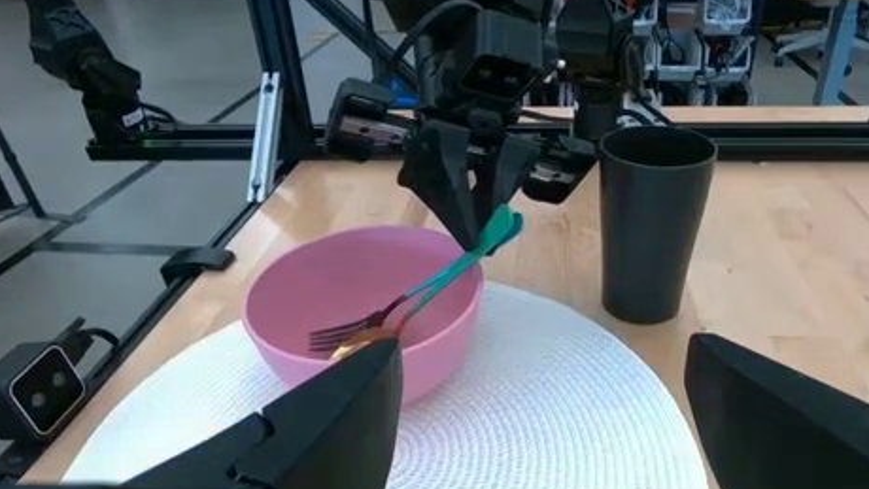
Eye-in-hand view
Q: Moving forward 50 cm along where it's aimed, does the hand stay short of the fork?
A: no
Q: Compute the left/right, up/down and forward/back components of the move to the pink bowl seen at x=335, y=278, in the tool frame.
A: 11.4 cm left, 11.3 cm down and 30.2 cm forward
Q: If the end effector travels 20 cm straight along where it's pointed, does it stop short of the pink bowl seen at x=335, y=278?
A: yes
